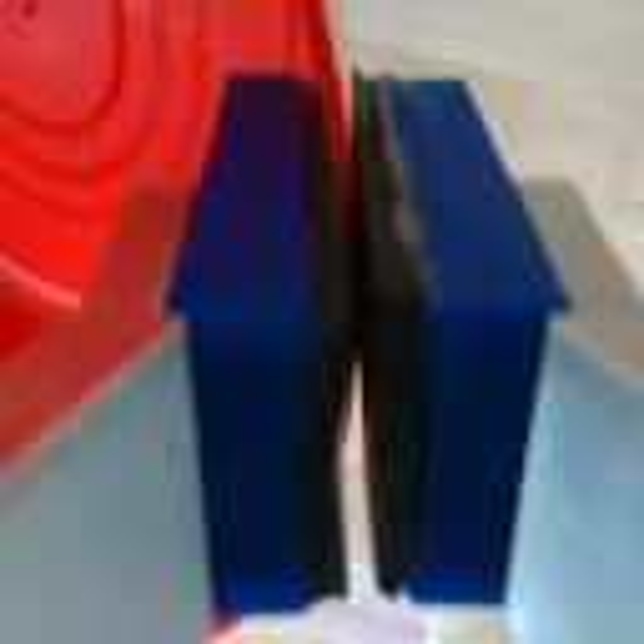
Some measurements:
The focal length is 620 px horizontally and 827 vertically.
- how far is it the spot at pixel <470, 62> to the spot at pixel <410, 47>
Use centimeters. Number only.
= 3.4
- Estimate, in the real 3D scene, the distance from the spot at pixel <581, 27> to the spot at pixel <535, 113>. Use centimeters. Number only.
= 3.9
- Find the real distance, not the image one, between the spot at pixel <621, 213> and the spot at pixel <566, 93>. Use centimeters. Number only.
= 7.0
- Report the depth value at the spot at pixel <535, 113>. Use centimeters. Number only.
= 35.4
- So how far away from us is the spot at pixel <410, 47> in this picture? Use centimeters. Number only.
= 34.3
